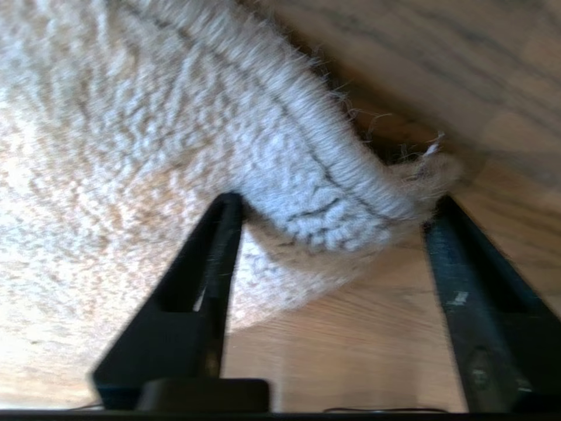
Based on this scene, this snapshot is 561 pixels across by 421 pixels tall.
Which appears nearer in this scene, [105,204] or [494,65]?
[494,65]

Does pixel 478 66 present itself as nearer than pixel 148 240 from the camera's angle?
Yes

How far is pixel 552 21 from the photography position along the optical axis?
0.265 feet

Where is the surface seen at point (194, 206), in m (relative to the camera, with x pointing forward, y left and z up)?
(0.128, 0.028, 0.002)

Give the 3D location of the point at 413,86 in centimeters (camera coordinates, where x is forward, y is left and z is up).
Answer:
(9.6, -3.4, 3.2)

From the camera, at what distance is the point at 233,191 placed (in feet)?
0.391

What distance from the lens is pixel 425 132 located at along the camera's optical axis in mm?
107

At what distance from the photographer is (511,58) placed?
8.7 cm

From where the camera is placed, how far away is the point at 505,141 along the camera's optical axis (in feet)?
0.356

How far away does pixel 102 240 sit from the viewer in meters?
0.152

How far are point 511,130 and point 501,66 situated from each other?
0.076ft

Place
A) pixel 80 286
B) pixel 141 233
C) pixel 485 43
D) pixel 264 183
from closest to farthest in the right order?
pixel 485 43 < pixel 264 183 < pixel 141 233 < pixel 80 286

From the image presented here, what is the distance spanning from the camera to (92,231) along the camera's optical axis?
147 mm

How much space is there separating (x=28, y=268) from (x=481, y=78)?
199mm

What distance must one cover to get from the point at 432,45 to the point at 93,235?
0.134m

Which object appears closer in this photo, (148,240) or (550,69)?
(550,69)

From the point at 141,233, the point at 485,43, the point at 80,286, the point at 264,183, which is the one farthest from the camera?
the point at 80,286

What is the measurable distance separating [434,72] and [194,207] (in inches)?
3.28

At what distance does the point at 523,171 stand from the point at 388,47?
67 mm

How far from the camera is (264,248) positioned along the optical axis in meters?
0.139

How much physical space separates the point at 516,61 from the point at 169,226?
0.119 m

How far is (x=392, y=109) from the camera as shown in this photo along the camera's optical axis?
103 mm

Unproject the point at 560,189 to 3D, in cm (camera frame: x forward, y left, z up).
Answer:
(12.5, -9.7, 0.7)
